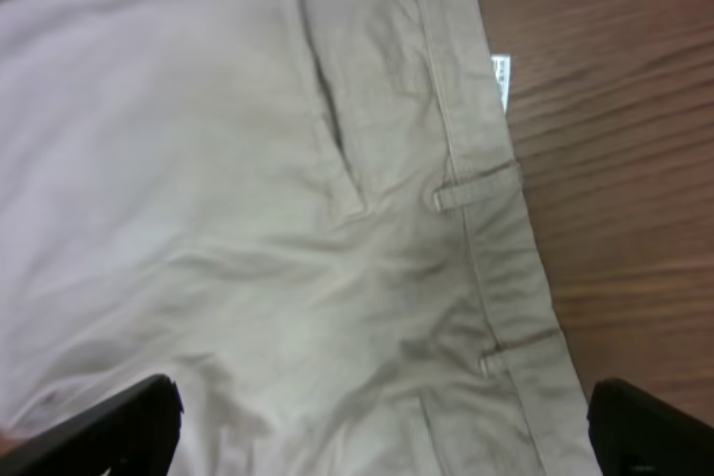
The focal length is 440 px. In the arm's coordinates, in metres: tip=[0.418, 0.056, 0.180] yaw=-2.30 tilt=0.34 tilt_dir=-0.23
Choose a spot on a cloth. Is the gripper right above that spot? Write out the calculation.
Cloth: at (241, 221)
Where the gripper would land: (434, 255)
Error right in the picture ≈ -0.131 m
Error up in the picture ≈ 0.019 m
Picture right, in the arm's axes = (cos(yaw), sin(yaw)) = (cos(-2.30), sin(-2.30)) = (-0.666, -0.746)
Picture up, in the arm's axes = (-sin(yaw), cos(yaw)) = (0.746, -0.666)
Move = error right × picture right + error up × picture up = -0.131 × (-0.666, -0.746) + 0.019 × (0.746, -0.666) = (0.101, 0.085) m
Goal = tip + move = (0.418, 0.056) + (0.101, 0.085) = (0.519, 0.141) m
Length of the move = √(0.101² + 0.085²) = 0.132 m
Lined up (within 0.02 m)? 0.132 ≥ 0.02, so no
